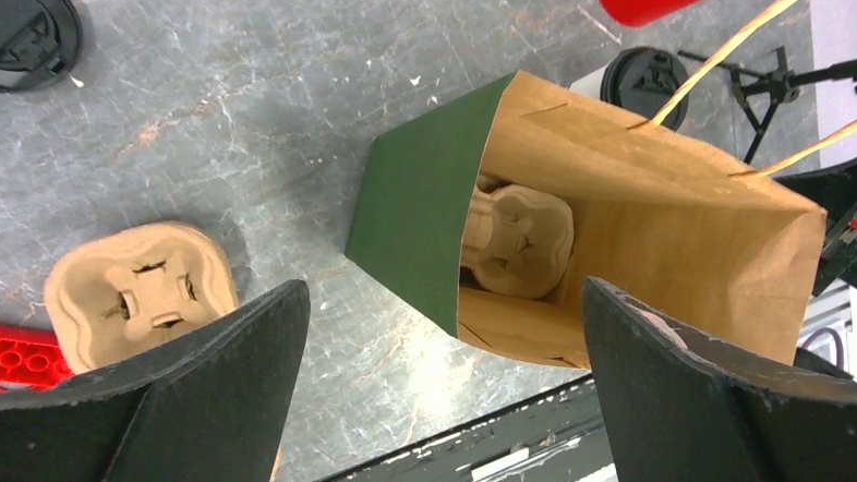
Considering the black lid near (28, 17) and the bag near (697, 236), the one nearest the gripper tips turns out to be the bag.
